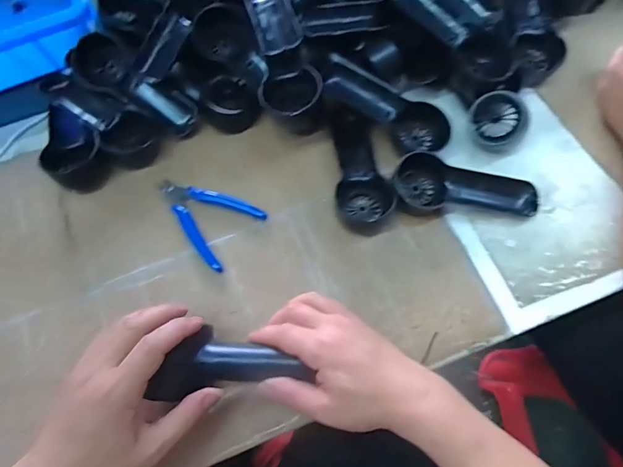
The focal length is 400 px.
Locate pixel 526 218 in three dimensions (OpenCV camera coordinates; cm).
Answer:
(22.6, -1.5, 42.3)

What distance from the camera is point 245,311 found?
40.2 cm

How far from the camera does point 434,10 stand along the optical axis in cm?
43.2

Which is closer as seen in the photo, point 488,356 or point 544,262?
point 544,262

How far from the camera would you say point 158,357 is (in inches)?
11.86

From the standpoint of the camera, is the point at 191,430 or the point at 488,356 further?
the point at 488,356

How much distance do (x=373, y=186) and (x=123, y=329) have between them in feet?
0.889

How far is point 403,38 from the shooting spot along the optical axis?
433 millimetres

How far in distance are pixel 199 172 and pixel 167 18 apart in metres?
0.174

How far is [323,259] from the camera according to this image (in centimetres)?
41.6

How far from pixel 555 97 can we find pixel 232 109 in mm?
379

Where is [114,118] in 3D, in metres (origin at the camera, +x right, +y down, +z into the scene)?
(-0.228, -0.133, 0.465)

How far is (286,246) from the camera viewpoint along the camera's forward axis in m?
0.423

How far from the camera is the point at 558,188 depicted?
1.422 feet

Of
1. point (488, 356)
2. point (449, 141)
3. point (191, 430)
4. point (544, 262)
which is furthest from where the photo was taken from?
point (488, 356)

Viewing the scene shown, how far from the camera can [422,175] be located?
427mm

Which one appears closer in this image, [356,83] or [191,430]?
[191,430]

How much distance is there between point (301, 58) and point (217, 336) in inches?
12.22

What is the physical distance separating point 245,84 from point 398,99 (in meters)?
0.173

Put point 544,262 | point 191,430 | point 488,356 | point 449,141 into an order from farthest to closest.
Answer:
point 488,356 > point 449,141 > point 544,262 > point 191,430

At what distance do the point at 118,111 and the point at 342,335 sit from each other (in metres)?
0.367

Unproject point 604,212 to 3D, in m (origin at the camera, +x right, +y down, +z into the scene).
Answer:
(0.305, -0.022, 0.420)

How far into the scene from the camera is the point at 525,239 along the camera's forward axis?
0.416 m
